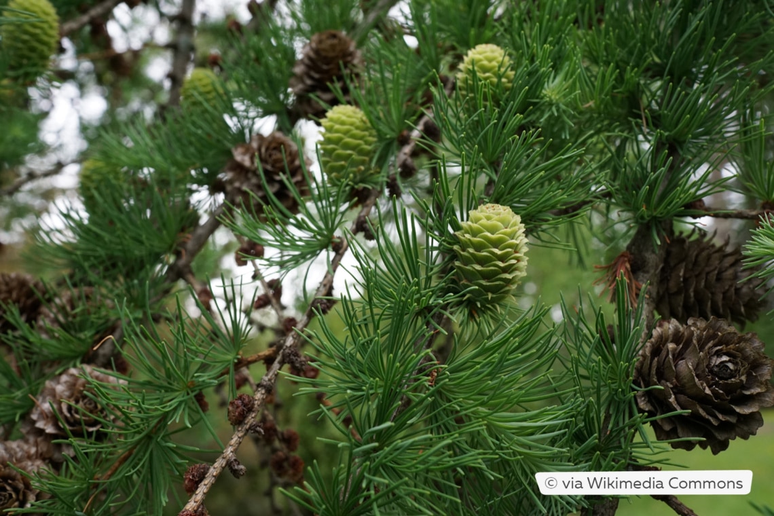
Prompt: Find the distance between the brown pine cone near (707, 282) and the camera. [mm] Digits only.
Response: 239

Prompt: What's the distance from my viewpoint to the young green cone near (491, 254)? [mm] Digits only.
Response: 201

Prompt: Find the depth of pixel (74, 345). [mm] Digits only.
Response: 276

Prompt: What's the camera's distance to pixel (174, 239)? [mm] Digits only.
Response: 296

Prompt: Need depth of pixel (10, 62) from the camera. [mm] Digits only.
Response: 332

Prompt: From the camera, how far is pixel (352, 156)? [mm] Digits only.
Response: 252

